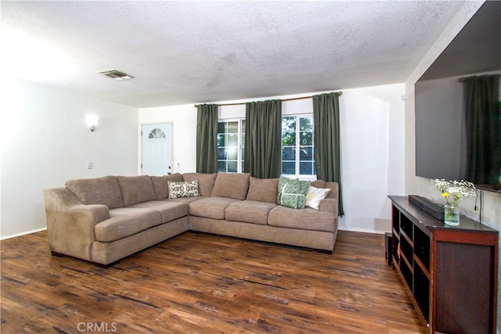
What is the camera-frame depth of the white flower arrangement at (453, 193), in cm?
158.7
